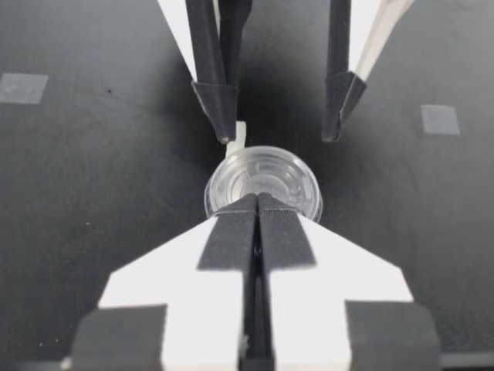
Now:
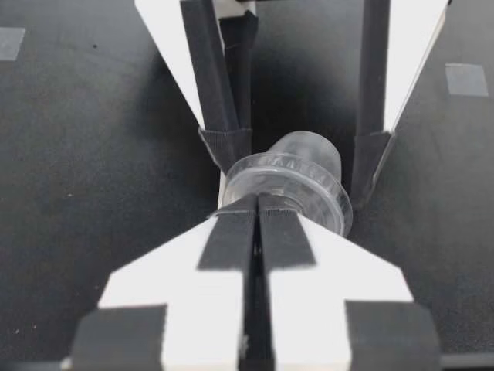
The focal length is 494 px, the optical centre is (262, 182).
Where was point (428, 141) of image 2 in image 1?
[405, 174]
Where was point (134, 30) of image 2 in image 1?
[144, 76]
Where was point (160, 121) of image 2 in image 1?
[167, 157]
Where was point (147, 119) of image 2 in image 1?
[155, 155]
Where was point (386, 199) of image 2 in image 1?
[368, 225]
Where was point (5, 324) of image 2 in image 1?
[29, 338]
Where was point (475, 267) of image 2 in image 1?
[448, 285]
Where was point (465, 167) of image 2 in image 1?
[438, 197]
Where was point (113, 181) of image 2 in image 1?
[125, 210]
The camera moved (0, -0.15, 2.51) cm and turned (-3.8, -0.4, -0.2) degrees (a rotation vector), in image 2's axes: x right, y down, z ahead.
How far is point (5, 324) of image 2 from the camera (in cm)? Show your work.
Same point in image 1: (29, 338)
Lens distortion: small
Corrected for the turn = (29, 338) rotated by (3.8, 0.4, 0.2) degrees = (37, 301)
Disparity in x = 37 - 5 = 32 px
Pixels from centre = 37 - 262 = -225 px
Depth = (focal length * move right - pixels from centre * move ahead) / disparity = (494 * 0 - (-225) * 2.51) / 32 = (0 - (-564.75)) / 32 = 564.75 / 32 = 17.6 cm
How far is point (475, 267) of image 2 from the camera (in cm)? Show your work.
Same point in image 1: (448, 285)
Lens distortion: small
Corrected for the turn = (448, 285) rotated by (3.8, 0.4, 0.2) degrees = (449, 252)
Disparity in x = 449 - 475 = -26 px
Pixels from centre = 449 - 262 = 187 px
Depth = (focal length * move right - pixels from centre * move ahead) / disparity = (494 * 0 - 187 * 2.51) / (-26) = (0 - 469.37) / (-26) = -469.37 / (-26) = 18.1 cm
